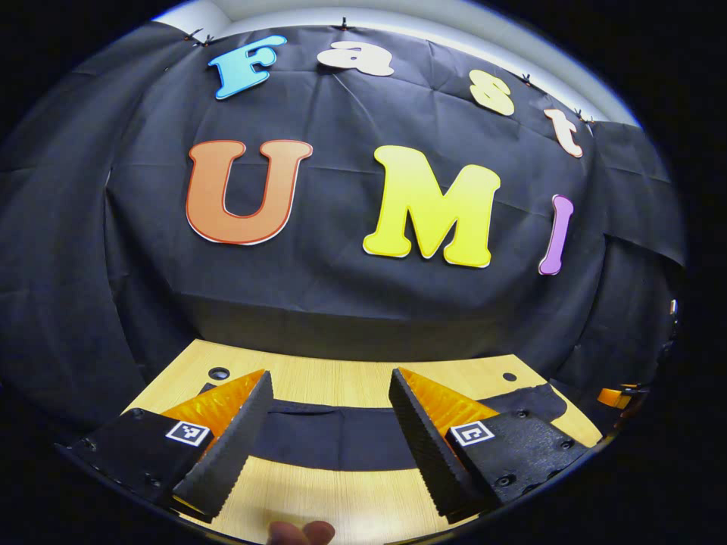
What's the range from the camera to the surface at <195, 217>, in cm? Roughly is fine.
54
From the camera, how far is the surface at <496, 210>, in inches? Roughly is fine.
24
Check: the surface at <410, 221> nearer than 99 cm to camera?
Yes
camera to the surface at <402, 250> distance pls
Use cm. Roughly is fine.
63
